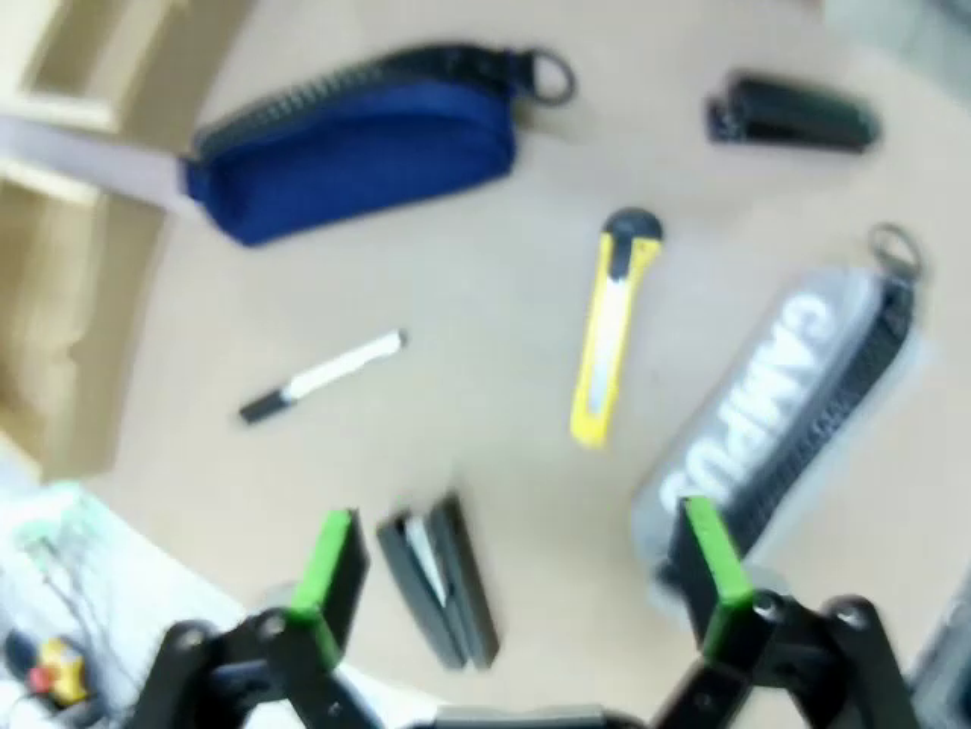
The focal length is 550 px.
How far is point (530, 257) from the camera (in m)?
0.34
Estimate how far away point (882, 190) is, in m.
0.30
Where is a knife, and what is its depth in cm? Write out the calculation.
Pixel: (612, 347)
Edge pixels: (575, 438), (640, 209)
Apparent span = √((640 - 575)² + (438 - 209)²) = 238 px
Actual span ≈ 14.6 cm
Depth = focal length × actual span / apparent span = 550 × 14.6 / 238 = 33.7 cm
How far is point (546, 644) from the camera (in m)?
0.35
